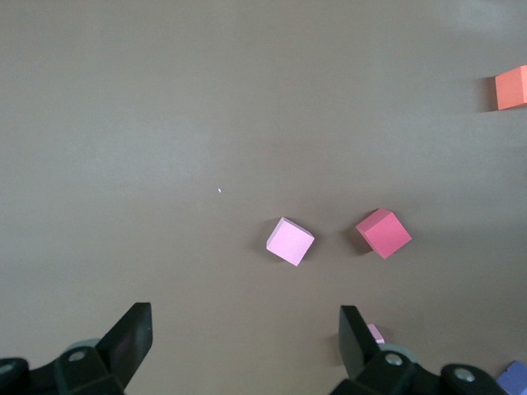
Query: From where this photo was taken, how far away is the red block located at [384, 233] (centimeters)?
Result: 55.4 cm
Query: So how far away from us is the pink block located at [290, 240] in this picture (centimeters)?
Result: 55.4 cm
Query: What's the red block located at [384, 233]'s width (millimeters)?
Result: 67 mm
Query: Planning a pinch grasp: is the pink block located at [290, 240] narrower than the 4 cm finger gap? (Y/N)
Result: N
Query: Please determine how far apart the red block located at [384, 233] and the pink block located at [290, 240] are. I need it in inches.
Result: 6.5 in
